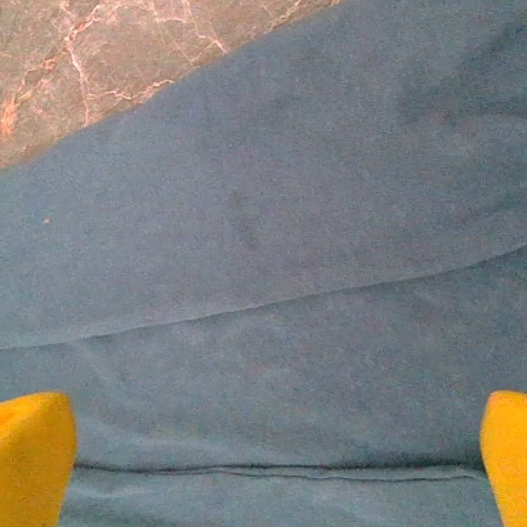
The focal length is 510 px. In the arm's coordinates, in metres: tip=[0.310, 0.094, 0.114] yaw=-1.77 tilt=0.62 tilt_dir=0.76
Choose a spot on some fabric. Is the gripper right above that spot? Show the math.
Fabric: at (309, 244)
Spot straight below the gripper: (416, 299)
Offset right in the picture ≈ -0.041 m
Offset up in the picture ≈ 0.016 m
Picture right, in the arm's axes = (cos(yaw), sin(yaw)) = (cos(-1.77), sin(-1.77)) = (-0.198, -0.980)
Picture up, in the arm's axes = (-sin(yaw), cos(yaw)) = (0.980, -0.198)
Move = offset right × picture right + offset up × picture up = -0.041 × (-0.198, -0.980) + 0.016 × (0.980, -0.198) = (0.024, 0.037) m
Target = tip + move = (0.310, 0.094) + (0.024, 0.037) = (0.334, 0.131) m
Length of the move = √(0.024² + 0.037²) = 0.044 m
Lined up (within 0.02 m)? 0.044 ≥ 0.02, so no
